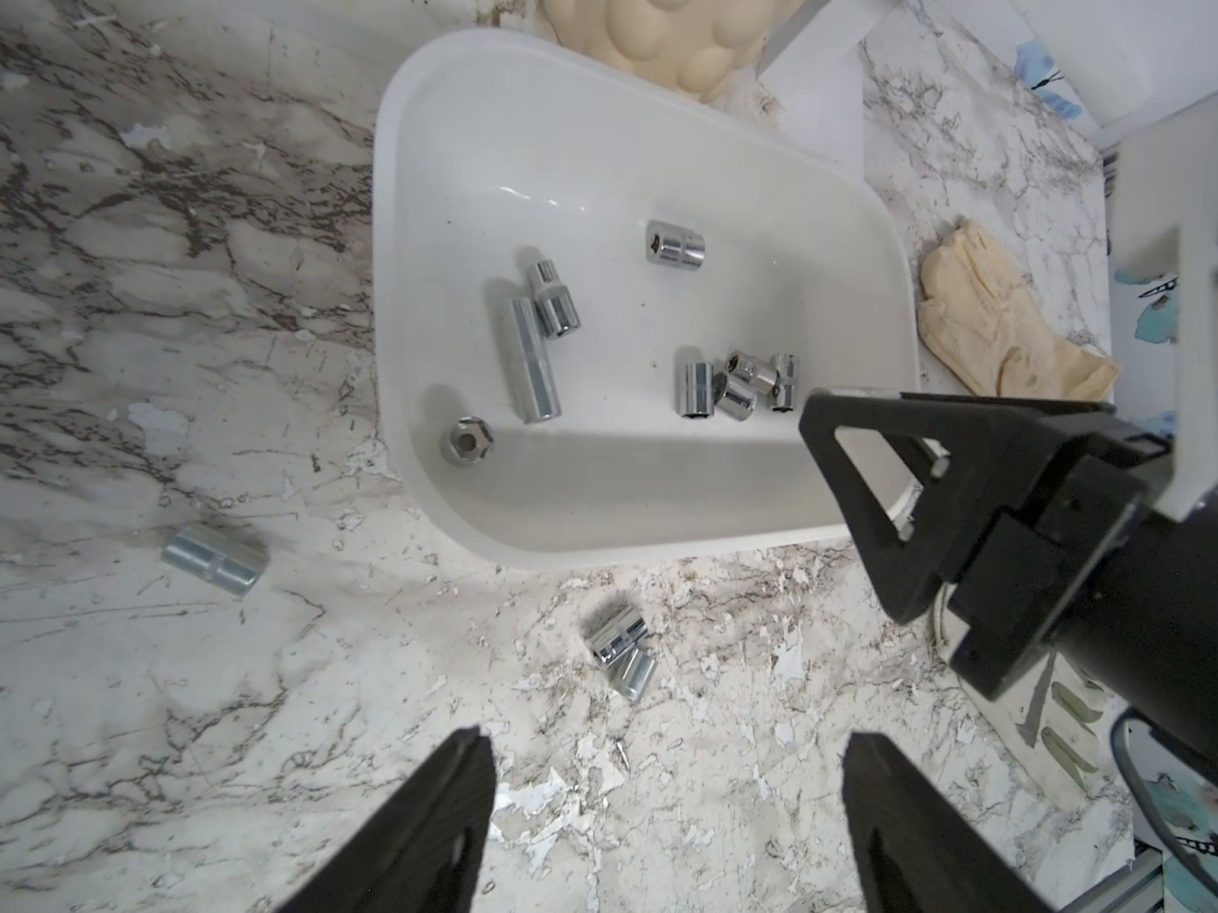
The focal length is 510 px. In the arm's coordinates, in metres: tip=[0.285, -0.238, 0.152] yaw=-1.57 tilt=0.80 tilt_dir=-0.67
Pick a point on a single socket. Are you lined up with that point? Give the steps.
Single socket: pixel (214, 560)
Going straight down, the gripper lands at: (484, 634)
Gap right in the picture ~ -0.086 m
Gap up in the picture ~ 0.032 m
Picture right, in the arm's axes = (cos(yaw), sin(yaw)) = (cos(-1.57), sin(-1.57)) = (0.001, -1.000)
Picture up, in the arm's axes = (-sin(yaw), cos(yaw)) = (1.000, 0.001)
Move = gap right * picture right + gap up * picture up = -0.086 * (0.001, -1.000) + 0.032 * (1.000, 0.001) = (0.032, 0.086) m
Goal = tip + move = (0.285, -0.238) + (0.032, 0.086) = (0.317, -0.152) m
Length of the move = sqrt(0.032**2 + 0.086**2) = 0.092 m
Lined up (within 0.02 m)? 0.092 >= 0.02, so no
